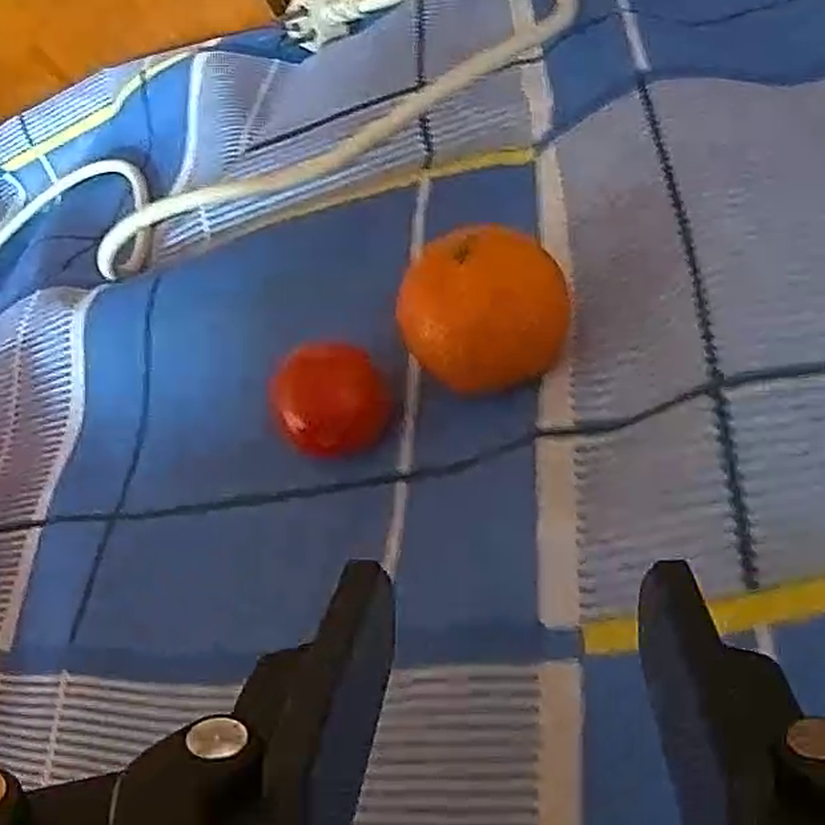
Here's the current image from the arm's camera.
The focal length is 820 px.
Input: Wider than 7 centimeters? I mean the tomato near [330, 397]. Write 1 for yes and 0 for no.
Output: 0
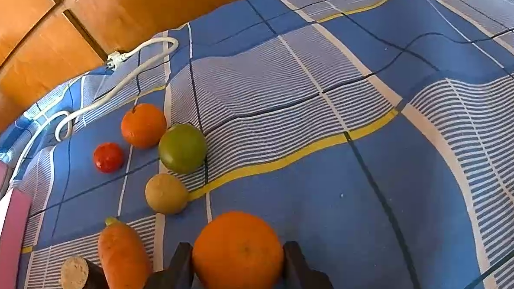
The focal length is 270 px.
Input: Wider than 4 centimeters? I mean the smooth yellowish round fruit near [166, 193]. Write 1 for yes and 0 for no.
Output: 0
